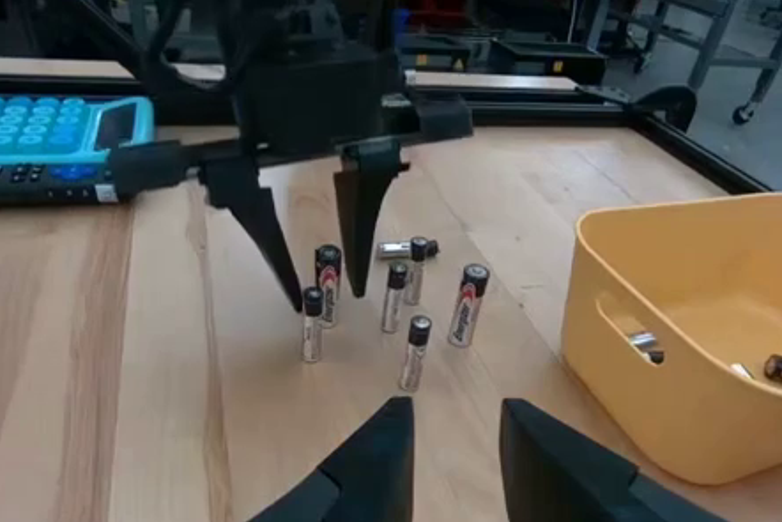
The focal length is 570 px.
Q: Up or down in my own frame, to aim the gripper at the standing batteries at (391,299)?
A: down
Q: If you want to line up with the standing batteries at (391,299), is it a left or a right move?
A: left
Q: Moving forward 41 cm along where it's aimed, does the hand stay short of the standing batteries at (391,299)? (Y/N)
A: N
